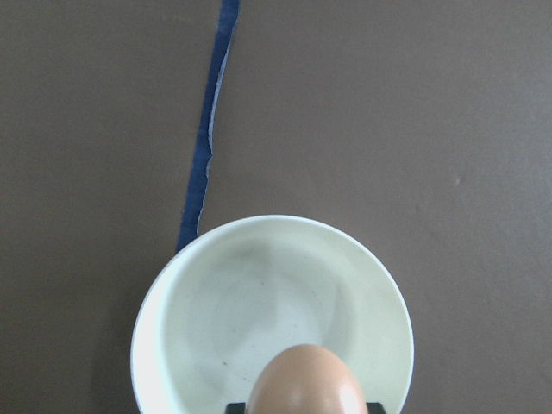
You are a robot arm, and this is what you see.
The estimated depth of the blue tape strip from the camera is 23 cm.
